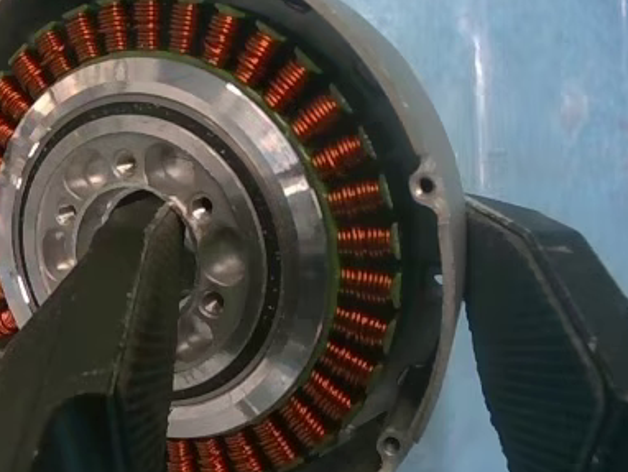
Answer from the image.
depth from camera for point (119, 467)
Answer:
It's about 66 millimetres away.
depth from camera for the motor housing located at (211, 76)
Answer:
It's about 95 millimetres away.
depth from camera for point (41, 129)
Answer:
It's about 102 millimetres away.
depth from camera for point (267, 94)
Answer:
It's about 95 millimetres away.
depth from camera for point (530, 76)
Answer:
It's about 130 millimetres away.
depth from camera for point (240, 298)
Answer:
It's about 103 millimetres away.
